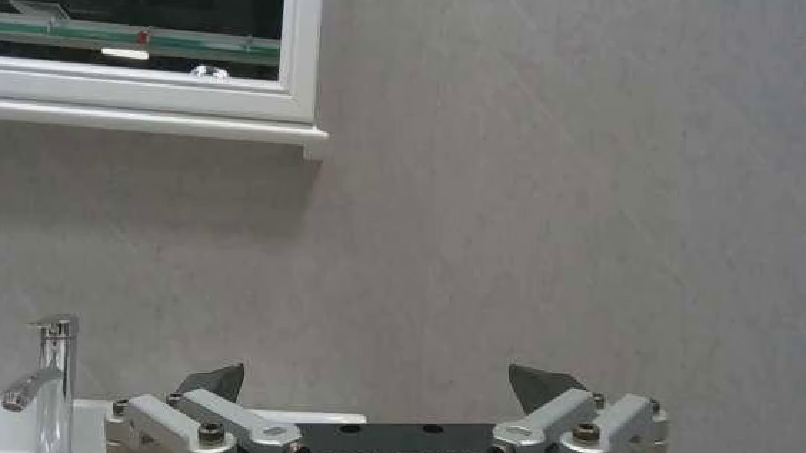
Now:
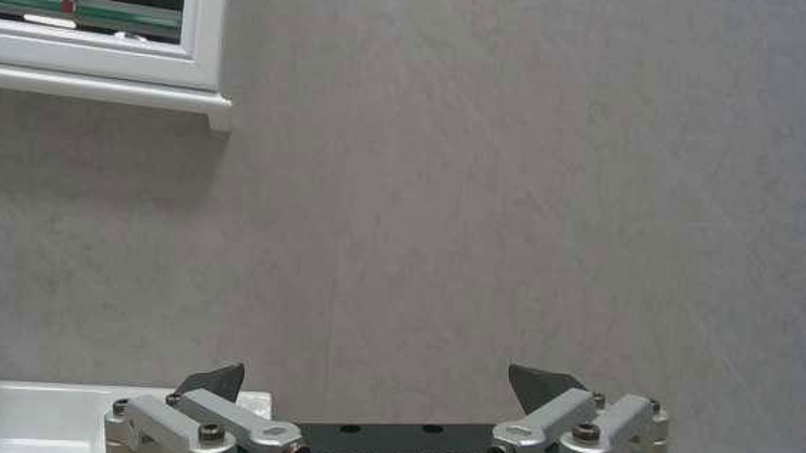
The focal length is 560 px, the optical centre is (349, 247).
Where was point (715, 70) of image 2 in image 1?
out of view
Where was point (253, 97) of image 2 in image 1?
[343, 126]
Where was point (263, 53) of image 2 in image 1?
[352, 83]
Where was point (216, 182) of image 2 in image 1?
[309, 209]
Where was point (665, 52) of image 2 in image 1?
[764, 59]
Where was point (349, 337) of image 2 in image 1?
[441, 360]
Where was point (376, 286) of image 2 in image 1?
[467, 308]
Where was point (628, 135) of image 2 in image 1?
[725, 147]
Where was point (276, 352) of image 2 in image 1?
[369, 374]
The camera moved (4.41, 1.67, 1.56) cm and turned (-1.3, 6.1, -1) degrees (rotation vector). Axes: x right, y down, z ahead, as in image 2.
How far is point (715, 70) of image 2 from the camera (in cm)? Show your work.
Match in image 1: out of view, so can't triangulate
Depth ≈ 94.6 cm
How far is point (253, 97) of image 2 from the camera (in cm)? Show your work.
Match in image 1: (343, 126)
Lens distortion: small
Corrected for the turn = (343, 126) rotated by (1.3, -6.1, 1) degrees = (285, 111)
Shift in x = 285 − 253 = 32 px
Pixels from centre = 285 − 349 = -64 px
Depth = (focal length × move right − pixels from centre × move ahead) ÷ shift = (560 × 4.41 − (-64) × 1.56) ÷ 32 = (2469.6 − (-99.84)) ÷ 32 = 2569.44 ÷ 32 = 80.3 cm
